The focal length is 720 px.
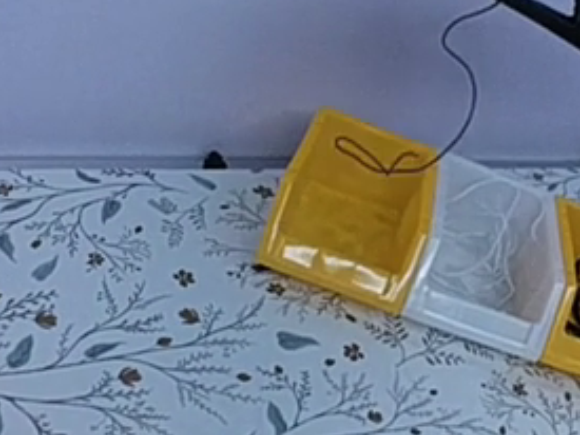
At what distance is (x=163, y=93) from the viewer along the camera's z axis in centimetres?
65.1

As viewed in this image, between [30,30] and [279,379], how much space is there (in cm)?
34.4

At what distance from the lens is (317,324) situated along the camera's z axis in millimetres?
558

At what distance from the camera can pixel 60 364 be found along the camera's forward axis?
0.462 m

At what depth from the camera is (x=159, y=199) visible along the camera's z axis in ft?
2.043

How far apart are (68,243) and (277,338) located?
18.0cm

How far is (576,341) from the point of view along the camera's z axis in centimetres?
54.4

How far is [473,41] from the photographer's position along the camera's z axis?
2.419ft

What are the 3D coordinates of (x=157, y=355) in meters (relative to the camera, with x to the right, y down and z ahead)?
(-0.093, 0.097, 0.493)

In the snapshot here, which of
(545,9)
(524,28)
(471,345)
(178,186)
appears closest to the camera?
(545,9)

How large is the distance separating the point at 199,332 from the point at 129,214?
136 mm

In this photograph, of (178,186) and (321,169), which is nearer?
(178,186)

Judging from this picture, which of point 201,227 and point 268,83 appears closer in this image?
point 201,227

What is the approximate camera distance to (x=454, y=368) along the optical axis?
1.823ft

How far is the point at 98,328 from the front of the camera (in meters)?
0.496

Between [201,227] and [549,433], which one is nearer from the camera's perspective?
[549,433]

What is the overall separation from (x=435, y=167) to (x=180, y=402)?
311mm

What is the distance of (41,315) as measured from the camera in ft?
1.608

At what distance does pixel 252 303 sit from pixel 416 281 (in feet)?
0.422

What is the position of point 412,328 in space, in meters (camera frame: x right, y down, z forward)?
(0.100, 0.091, 0.580)

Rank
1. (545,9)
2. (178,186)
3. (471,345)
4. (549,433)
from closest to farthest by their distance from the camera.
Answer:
1. (545,9)
2. (549,433)
3. (471,345)
4. (178,186)

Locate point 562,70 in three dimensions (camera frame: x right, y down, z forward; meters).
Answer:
(0.329, -0.177, 0.816)

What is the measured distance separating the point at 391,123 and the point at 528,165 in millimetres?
234
